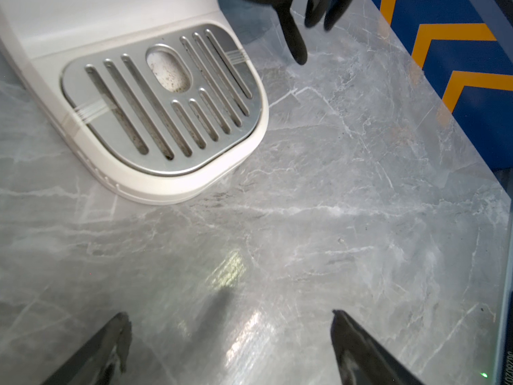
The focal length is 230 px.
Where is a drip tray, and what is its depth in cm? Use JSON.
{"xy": [165, 95], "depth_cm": 12.3}
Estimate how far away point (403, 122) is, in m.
0.26
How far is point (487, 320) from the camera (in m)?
0.23
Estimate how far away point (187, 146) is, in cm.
12.2
